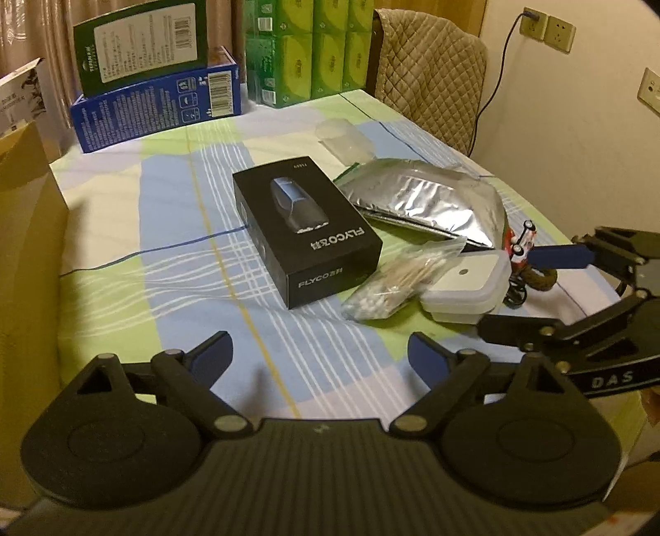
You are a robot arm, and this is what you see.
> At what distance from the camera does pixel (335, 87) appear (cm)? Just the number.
53.4
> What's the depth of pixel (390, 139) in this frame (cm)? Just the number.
42.5
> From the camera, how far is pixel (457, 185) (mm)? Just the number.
262
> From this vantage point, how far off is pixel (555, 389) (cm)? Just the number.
6.4
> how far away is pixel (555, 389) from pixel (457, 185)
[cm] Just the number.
23.3
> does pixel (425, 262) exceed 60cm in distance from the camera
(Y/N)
N
